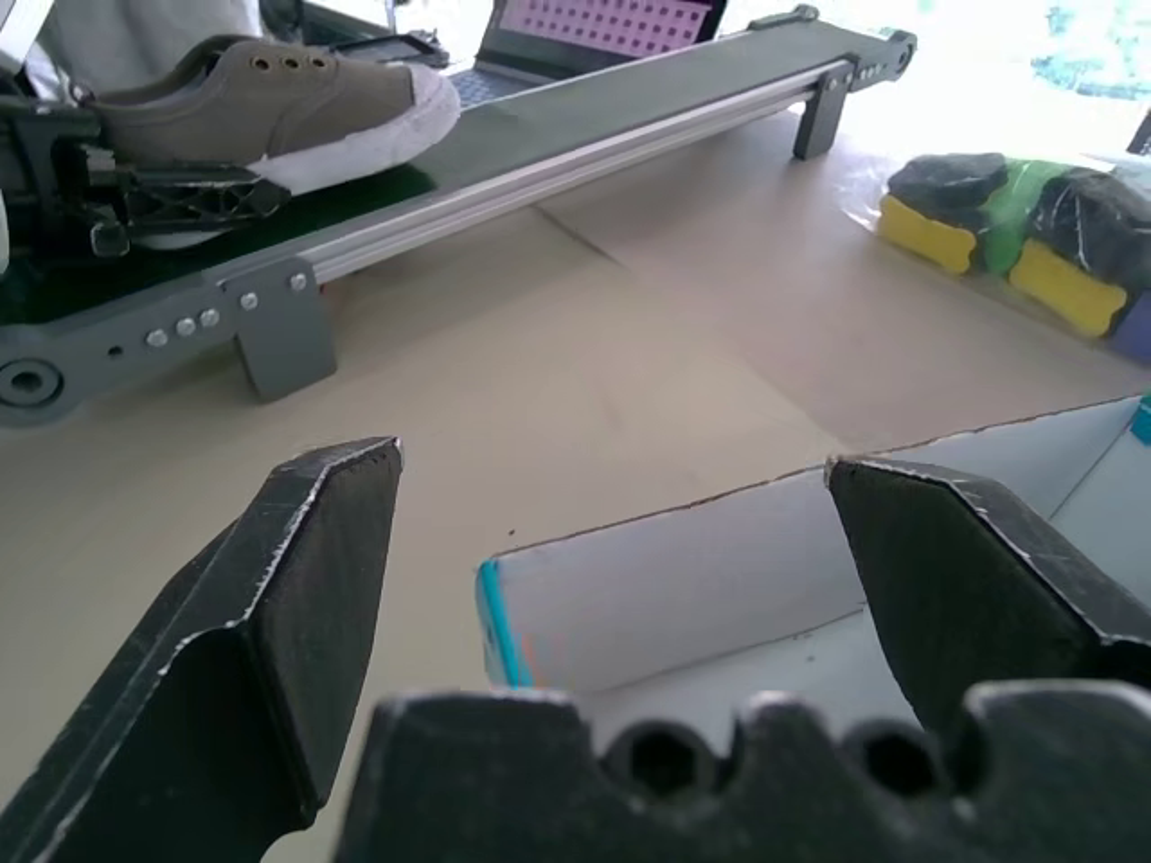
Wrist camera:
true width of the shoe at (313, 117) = 56 millimetres
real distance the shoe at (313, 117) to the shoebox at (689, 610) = 270 millimetres
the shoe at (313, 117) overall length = 137 millimetres
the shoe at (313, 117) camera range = 319 millimetres
